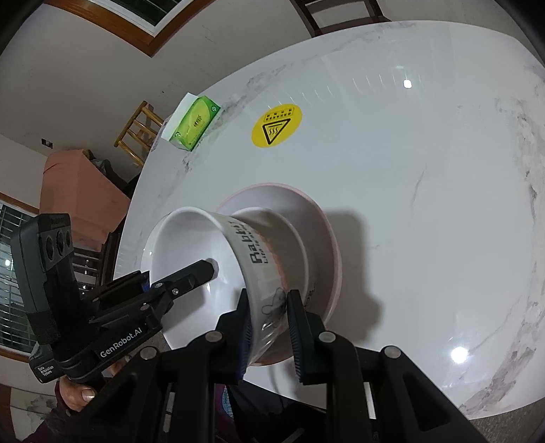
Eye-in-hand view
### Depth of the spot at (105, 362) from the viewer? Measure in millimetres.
73 mm

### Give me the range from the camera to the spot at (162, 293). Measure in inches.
5.0 in

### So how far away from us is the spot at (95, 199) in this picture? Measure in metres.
1.625 m

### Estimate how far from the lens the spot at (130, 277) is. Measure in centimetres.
16.7 cm

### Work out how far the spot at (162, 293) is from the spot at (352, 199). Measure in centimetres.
20.2 cm

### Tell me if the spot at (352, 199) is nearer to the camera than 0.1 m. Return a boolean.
False

